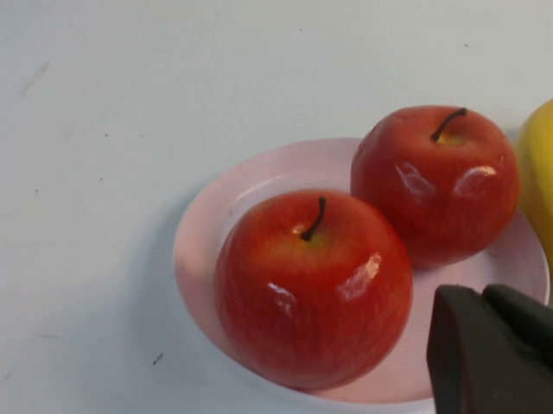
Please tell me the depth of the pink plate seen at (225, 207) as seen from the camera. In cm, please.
Looks like 31 centimeters.
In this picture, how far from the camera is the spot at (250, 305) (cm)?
About 19 centimeters from the camera.
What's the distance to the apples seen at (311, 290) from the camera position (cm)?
19 centimeters or so.
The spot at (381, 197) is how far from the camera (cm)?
Somewhere near 24 centimeters.
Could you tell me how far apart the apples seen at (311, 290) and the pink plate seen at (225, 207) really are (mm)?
I get 131 millimeters.
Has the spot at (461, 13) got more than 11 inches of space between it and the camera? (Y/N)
Y
